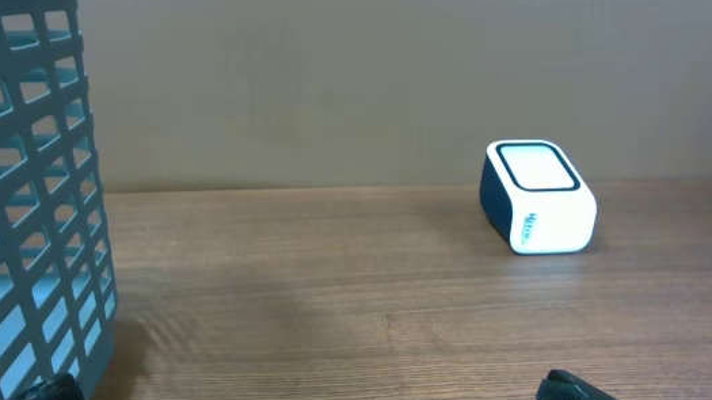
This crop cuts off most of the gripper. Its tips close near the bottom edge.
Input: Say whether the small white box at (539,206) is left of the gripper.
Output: no
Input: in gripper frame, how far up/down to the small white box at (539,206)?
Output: 3.5 in down
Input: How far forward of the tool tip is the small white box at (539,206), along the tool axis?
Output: 13.3 in
